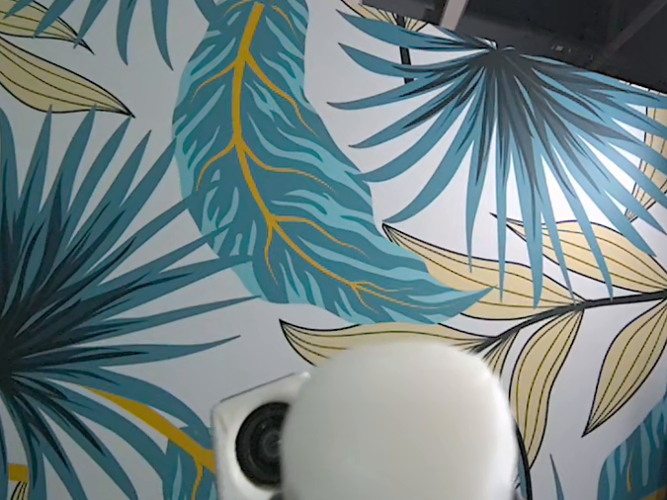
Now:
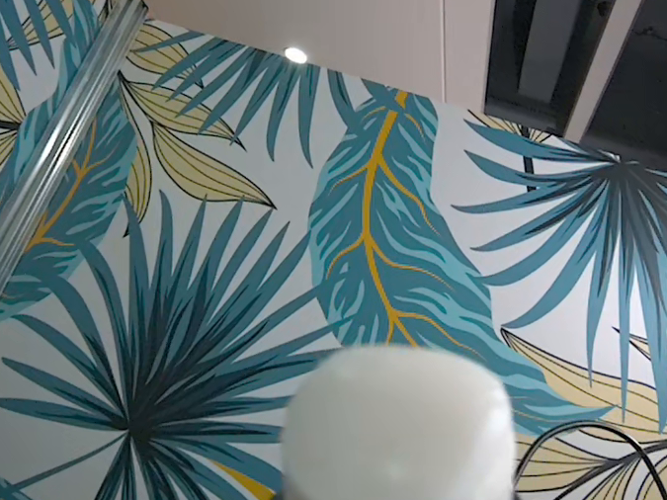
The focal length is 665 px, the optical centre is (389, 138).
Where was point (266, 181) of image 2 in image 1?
[120, 87]
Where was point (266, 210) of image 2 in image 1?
[123, 120]
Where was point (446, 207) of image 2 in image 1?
[321, 104]
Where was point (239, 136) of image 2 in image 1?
[84, 38]
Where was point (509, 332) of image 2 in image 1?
[390, 227]
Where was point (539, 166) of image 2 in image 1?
[415, 57]
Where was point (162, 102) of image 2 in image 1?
out of view
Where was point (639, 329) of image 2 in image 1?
[515, 213]
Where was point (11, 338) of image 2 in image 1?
out of view
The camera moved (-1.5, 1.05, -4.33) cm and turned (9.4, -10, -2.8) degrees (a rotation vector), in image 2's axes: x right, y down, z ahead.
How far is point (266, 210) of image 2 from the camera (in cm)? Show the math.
Match in image 1: (123, 120)
Lens distortion: small
Without the rotation = (123, 120) rotated by (-9.4, 10, 2.8) degrees = (247, 218)
Shift in x = 247 - 266 = -19 px
Pixels from centre = 247 - 389 = -142 px
Depth = (focal length · move right - pixels from centre · move ahead) / shift = (665 · (-1.5) - (-142) · (-4.33)) / (-19) = (-997.5 - 614.86) / (-19) = -1612.36 / (-19) = 84.9 cm
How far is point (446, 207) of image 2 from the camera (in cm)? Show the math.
Match in image 1: (321, 104)
Lens distortion: small
Without the rotation = (321, 104) rotated by (-9.4, 10, 2.8) degrees = (437, 213)
Shift in x = 437 - 446 = -9 px, too small to triangulate
Estimated depth ≈ 83.5 cm
